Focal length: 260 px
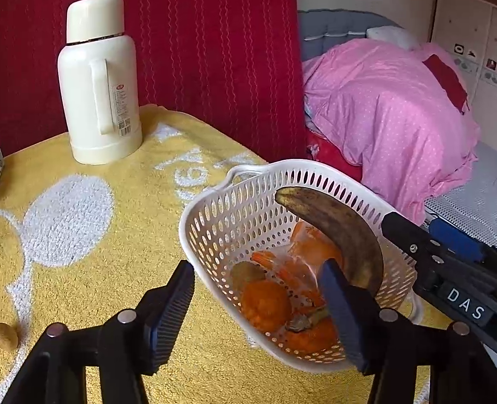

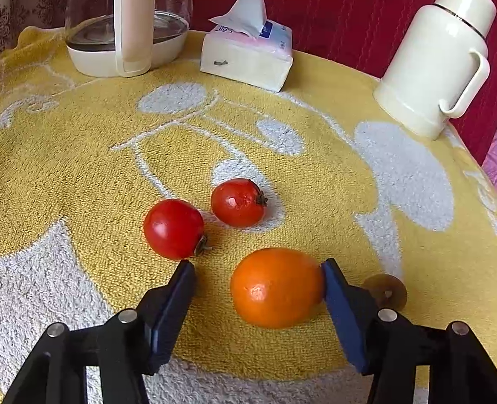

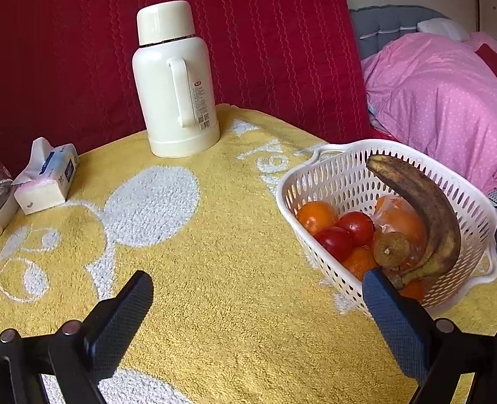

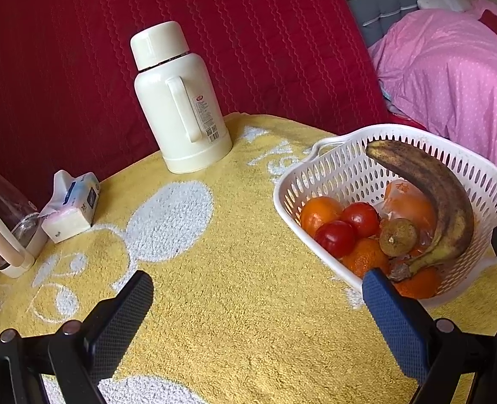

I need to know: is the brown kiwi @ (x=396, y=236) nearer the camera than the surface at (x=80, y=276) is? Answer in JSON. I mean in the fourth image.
{"estimate": true}

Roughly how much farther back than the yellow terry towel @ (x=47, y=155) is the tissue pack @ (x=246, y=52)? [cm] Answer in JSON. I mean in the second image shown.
{"estimate_cm": 9.1}

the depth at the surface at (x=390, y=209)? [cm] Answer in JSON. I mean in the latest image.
{"estimate_cm": 17.9}

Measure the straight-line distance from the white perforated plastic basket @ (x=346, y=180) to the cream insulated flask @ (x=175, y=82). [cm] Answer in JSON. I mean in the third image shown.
{"estimate_cm": 24.2}

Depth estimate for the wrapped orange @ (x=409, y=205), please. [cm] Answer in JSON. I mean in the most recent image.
{"estimate_cm": 17.5}

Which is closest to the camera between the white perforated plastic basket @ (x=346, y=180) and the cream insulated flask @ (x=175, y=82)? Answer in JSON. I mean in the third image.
{"estimate": "white perforated plastic basket"}

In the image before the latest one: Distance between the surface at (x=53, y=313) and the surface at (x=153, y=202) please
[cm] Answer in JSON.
{"estimate_cm": 17.9}

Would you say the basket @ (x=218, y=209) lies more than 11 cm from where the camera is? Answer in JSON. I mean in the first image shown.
{"estimate": true}

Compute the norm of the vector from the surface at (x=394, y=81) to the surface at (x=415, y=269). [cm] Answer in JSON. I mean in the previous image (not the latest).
{"estimate_cm": 130.0}

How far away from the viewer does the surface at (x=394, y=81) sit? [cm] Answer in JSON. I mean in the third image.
{"estimate_cm": 107.9}

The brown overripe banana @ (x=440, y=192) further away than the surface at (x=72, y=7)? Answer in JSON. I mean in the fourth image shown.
{"estimate": false}

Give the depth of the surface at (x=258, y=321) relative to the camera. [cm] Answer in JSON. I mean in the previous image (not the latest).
{"estimate_cm": 18.8}

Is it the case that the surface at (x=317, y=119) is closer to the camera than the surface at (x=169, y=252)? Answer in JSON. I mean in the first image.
{"estimate": false}

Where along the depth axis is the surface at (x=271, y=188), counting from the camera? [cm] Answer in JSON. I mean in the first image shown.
{"estimate_cm": 24.7}

